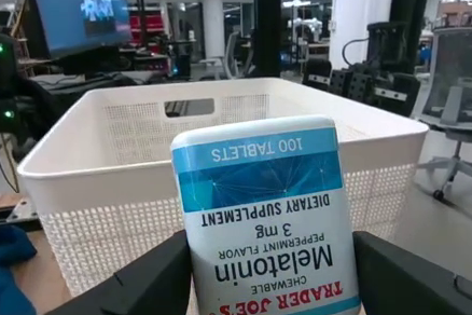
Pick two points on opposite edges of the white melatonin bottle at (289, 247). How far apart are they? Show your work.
Real size ≈ 4.5 cm
Edges: (193, 264), (351, 237)
Apparent size = sqrt((351 - 193)^2 + (264 - 237)^2) = 160 px
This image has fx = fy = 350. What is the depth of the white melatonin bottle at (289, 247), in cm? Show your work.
Depth = focal length * real size / apparent size = 350 * 4.5 / 160 = 9.8 cm
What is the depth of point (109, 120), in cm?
51.8
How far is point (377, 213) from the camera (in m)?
0.28
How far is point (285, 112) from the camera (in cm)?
50.8
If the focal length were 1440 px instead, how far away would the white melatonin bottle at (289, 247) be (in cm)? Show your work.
Depth = focal length * real size / apparent size = 1440 * 4.5 / 160 = 40.5 cm
